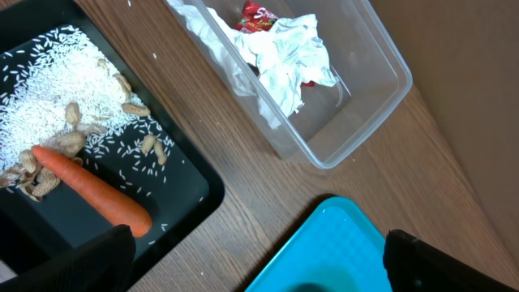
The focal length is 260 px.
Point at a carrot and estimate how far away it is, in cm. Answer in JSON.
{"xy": [119, 209], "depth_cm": 26.4}
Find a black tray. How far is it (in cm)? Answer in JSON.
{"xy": [49, 226], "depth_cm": 26.4}
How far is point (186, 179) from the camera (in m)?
0.32
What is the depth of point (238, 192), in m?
0.34
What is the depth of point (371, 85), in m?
0.38
